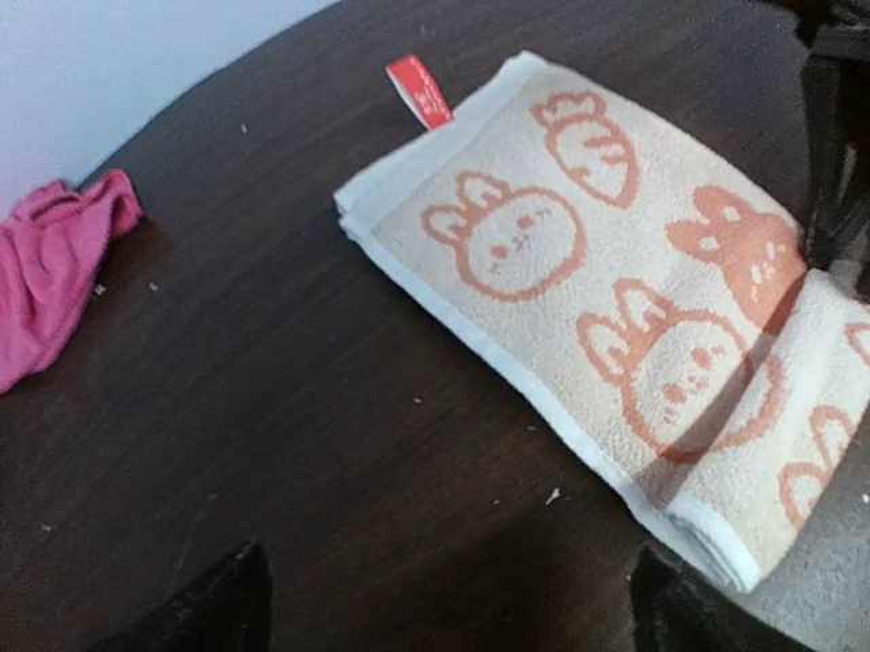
Q1. Does the gripper lie to the right of the red tag at pixel <418, 88> in the frame?
A1. yes

Q2. Is the straight-line distance from the robot's fingertips to the pink towel at pixel <56, 237> at most 0.48 m?
A2. yes

Q3. Up or down: where is the pink towel at pixel <56, 237> in the image relative to the red tag at pixel <418, 88>?
A3. down

